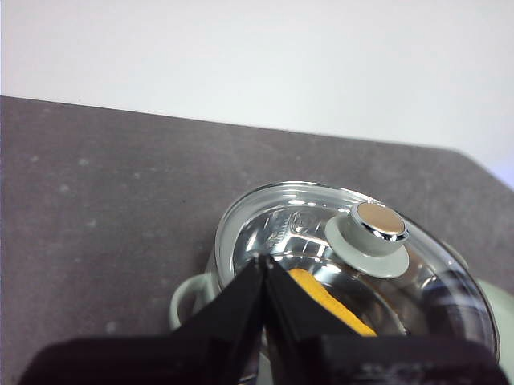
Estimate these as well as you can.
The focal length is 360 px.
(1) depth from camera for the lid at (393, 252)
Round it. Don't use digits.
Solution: Twenty-eight centimetres.
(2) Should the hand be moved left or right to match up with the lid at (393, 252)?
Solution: Right.
